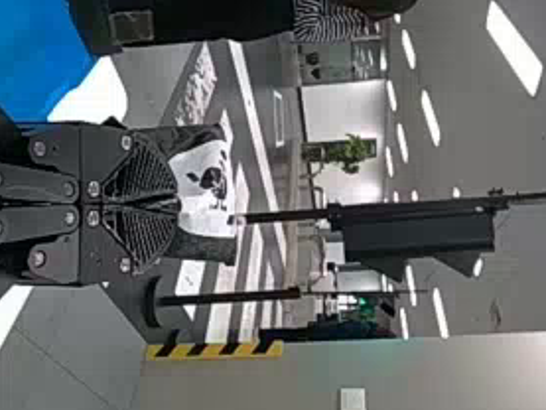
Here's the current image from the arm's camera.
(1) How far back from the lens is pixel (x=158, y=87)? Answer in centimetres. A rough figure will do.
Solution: 296 cm
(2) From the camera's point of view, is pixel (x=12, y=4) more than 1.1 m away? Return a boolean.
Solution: false
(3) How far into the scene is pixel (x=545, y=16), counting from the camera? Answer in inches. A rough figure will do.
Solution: 115 in
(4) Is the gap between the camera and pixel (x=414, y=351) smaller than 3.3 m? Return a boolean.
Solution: true
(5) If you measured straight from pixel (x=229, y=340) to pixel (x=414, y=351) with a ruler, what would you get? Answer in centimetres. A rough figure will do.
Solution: 235 cm
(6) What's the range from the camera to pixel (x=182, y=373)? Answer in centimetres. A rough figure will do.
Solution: 240 cm
